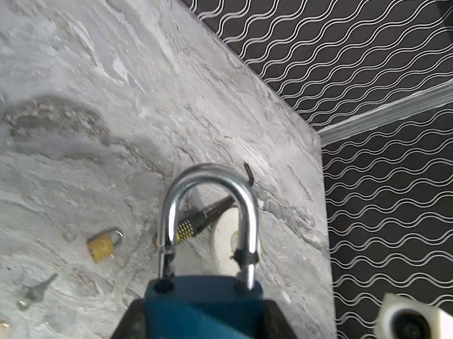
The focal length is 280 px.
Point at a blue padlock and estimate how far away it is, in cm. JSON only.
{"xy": [203, 313], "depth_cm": 8.0}
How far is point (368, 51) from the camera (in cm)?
65.9
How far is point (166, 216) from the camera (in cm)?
8.9
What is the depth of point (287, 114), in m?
0.757
